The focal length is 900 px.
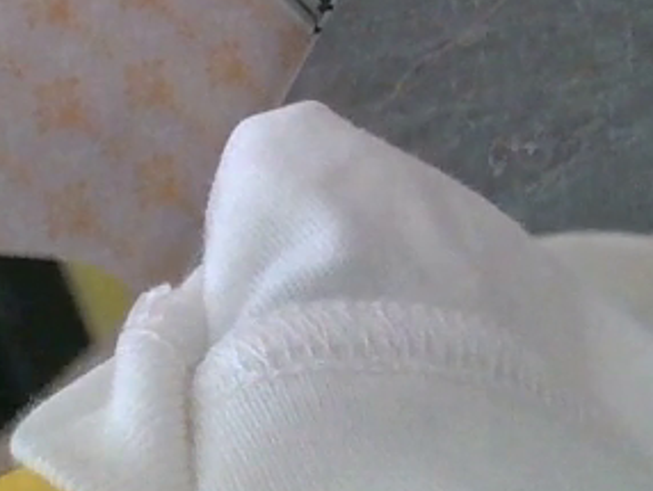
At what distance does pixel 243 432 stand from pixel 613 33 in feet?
1.89

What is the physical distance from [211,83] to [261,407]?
0.82 metres

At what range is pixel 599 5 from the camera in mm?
619

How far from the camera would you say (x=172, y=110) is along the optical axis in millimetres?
844

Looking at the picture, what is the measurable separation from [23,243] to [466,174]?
1.265 feet

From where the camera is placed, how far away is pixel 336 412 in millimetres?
81

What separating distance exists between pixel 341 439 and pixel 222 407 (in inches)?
0.41

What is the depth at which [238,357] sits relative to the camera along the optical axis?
0.273ft

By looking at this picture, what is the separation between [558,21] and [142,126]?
38.6 cm

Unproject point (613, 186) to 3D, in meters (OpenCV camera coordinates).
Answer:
(0.161, -0.036, 0.534)

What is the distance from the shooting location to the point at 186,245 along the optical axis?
867 millimetres

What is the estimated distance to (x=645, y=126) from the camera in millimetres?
542

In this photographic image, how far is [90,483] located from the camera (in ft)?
0.25

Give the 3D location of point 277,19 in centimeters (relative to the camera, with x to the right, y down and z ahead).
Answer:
(-5.1, -23.6, 91.6)

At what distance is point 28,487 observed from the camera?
7.5 cm

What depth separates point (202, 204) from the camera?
875mm

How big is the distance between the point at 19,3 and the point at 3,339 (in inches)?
19.85

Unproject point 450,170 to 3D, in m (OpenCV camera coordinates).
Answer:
(0.084, -0.053, 0.628)
